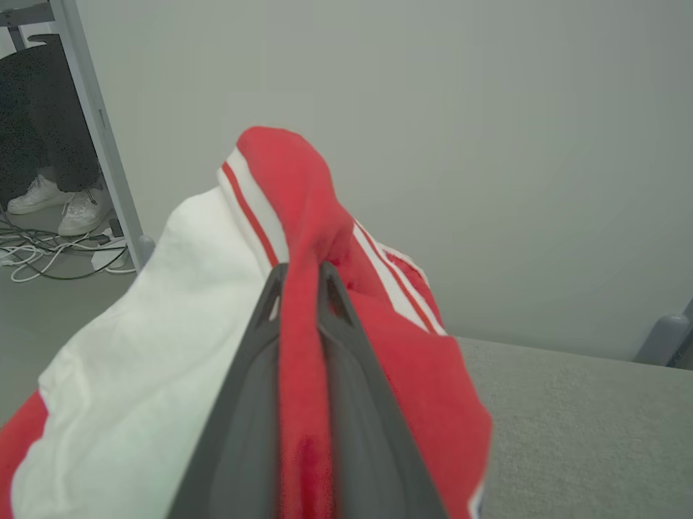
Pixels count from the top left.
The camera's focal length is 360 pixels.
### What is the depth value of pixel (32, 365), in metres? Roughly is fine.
0.73 m

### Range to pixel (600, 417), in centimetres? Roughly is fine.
28 cm

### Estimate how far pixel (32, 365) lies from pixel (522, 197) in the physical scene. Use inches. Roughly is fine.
41 in

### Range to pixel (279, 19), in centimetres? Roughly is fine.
45 cm

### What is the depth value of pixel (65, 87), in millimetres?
983 mm

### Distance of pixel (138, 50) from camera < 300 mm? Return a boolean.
false

